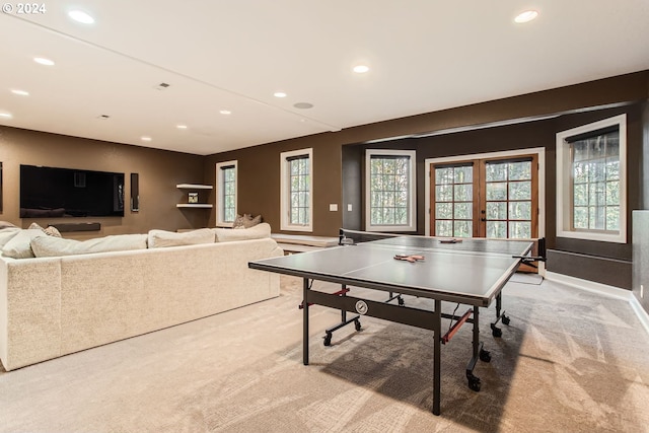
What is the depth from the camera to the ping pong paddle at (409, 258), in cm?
231.8
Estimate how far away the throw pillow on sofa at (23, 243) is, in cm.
240.6
